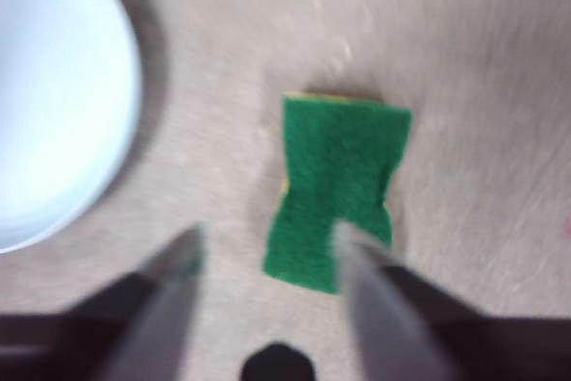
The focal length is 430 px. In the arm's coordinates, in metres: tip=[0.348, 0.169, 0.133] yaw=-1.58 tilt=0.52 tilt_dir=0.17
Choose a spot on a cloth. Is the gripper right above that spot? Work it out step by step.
Cloth: at (339, 193)
Spot straight below the gripper: (287, 222)
Gap right in the image ≈ 0.027 m
Gap up in the image ≈ 0.015 m
Image right, in the arm's axes = (cos(yaw), sin(yaw)) = (cos(-1.58), sin(-1.58)) = (-0.009, -1.000)
Image up, in the arm's axes = (-sin(yaw), cos(yaw)) = (1.000, -0.009)
Move = gap right × image right + gap up × image up = 0.027 × (-0.009, -1.000) + 0.015 × (1.000, -0.009) = (0.015, -0.027) m
Goal = tip + move = (0.348, 0.169) + (0.015, -0.027) = (0.363, 0.142) m
Distance to move = √(0.015² + (-0.027)²) = 0.031 m
Lined up (within 0.02 m)? 0.031 ≥ 0.02, so no
